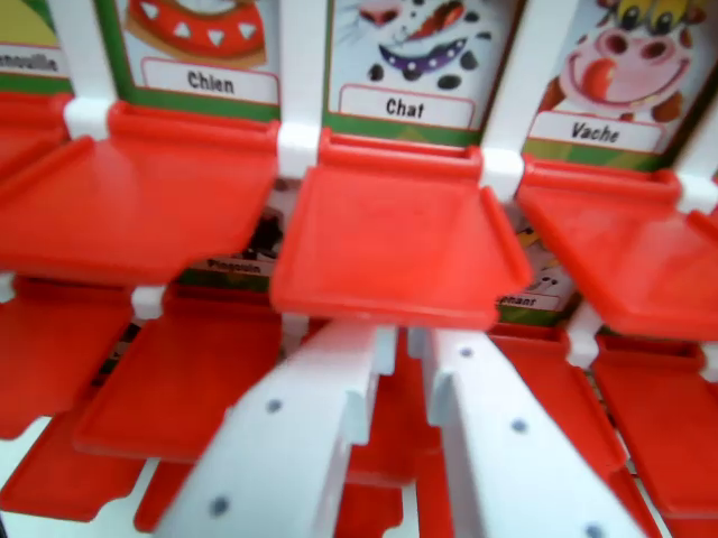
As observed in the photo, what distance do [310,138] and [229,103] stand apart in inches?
0.64

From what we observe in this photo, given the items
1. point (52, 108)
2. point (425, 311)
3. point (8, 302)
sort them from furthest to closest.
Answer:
point (8, 302)
point (52, 108)
point (425, 311)

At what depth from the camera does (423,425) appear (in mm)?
70

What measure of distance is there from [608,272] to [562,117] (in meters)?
0.03

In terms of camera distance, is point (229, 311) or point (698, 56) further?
point (229, 311)

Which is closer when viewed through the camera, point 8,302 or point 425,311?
point 425,311

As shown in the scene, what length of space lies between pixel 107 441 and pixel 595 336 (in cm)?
9.6

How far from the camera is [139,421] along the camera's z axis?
0.209 feet

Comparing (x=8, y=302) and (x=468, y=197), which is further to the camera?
(x=8, y=302)

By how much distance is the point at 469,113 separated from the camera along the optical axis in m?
0.06

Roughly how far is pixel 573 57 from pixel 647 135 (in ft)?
0.06

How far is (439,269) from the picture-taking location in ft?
0.13

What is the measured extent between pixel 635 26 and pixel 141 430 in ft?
0.31

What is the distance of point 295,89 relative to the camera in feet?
0.19

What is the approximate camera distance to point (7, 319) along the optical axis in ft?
0.25

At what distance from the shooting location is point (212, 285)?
0.09 m

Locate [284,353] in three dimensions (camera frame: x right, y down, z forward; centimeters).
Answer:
(-1.6, 2.0, 8.0)

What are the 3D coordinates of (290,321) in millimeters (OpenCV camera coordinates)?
(-15, 13, 81)

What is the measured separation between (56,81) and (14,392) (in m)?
0.05

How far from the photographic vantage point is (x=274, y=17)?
0.06 meters

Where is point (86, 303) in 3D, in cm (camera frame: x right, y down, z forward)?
(-5.8, 1.0, 8.2)

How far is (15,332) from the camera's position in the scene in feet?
0.24

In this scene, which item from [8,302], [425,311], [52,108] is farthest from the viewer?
[8,302]
